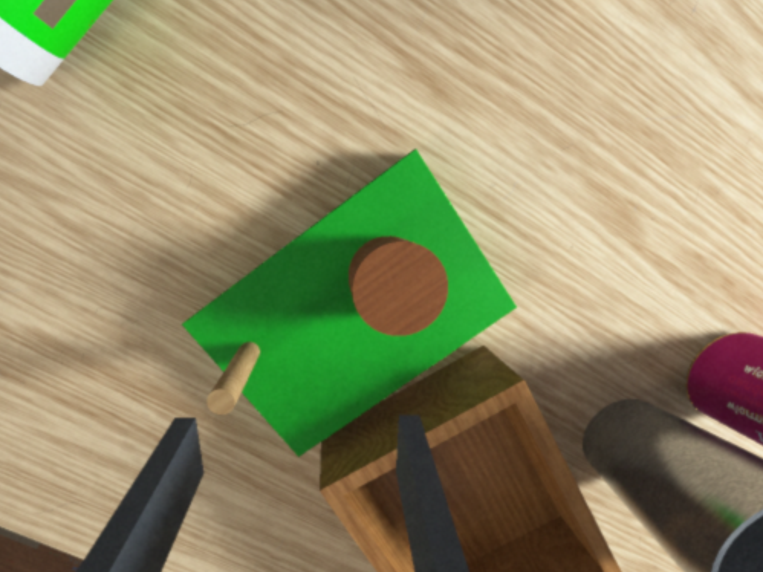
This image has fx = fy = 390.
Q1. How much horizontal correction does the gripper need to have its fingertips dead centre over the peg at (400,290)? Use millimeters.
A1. 45 mm

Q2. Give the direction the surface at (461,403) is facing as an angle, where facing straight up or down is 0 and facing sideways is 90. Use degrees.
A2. 89°

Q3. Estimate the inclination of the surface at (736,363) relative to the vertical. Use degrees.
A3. 0°

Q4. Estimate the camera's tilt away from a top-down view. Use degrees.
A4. 13°

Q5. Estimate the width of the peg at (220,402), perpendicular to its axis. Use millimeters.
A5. 10 mm

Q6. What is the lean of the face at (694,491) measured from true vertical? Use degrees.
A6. 4°

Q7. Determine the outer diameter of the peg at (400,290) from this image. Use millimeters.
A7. 38 mm

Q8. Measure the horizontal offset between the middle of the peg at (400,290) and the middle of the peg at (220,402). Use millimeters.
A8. 77 mm

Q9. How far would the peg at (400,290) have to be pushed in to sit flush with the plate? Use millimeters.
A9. 35 mm

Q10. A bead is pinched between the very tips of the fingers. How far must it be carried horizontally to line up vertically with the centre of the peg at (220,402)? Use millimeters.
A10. 33 mm

